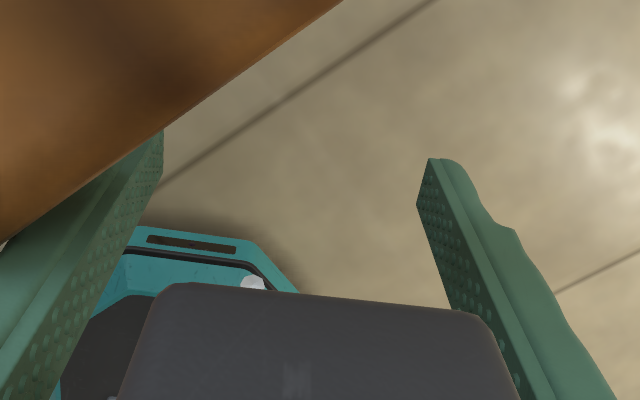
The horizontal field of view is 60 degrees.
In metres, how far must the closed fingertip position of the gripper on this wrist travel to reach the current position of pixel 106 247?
0.068

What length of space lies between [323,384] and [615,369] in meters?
1.325

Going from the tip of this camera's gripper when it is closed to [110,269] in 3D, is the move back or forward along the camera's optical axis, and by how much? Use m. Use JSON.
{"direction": "back", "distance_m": 0.046}

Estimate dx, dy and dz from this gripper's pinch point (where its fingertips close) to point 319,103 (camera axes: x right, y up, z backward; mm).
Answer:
(7, 139, -698)

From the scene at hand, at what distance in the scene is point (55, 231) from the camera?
4.15 inches

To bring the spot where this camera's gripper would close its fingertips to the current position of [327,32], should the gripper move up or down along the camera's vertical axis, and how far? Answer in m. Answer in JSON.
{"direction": "up", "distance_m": 0.234}

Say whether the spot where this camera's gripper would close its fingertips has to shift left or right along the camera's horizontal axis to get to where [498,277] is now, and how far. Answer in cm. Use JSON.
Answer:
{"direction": "right", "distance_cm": 4.5}

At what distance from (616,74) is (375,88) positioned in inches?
14.66

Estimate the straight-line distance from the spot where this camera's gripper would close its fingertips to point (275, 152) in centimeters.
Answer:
74.1

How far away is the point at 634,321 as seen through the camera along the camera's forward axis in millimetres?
1102

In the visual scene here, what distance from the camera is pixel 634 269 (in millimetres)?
1040

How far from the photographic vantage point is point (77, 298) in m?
0.100

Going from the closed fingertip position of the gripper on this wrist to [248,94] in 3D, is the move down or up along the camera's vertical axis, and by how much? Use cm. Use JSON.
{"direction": "up", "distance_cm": 15.1}

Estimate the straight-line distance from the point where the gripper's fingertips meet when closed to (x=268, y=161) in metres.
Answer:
0.748

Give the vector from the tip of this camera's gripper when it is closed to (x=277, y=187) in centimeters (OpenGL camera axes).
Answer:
(-6.4, 1.0, -76.5)

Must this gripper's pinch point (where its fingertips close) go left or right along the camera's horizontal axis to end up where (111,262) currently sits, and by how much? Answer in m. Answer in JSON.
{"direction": "left", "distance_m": 0.038}

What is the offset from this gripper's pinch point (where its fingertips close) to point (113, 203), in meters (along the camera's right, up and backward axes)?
(-0.037, -0.011, 0.049)

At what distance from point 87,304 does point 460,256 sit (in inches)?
3.19

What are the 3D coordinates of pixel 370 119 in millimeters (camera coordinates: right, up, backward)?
(80, 127, -881)

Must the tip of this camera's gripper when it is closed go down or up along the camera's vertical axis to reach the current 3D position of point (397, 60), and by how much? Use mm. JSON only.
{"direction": "up", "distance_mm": 199}
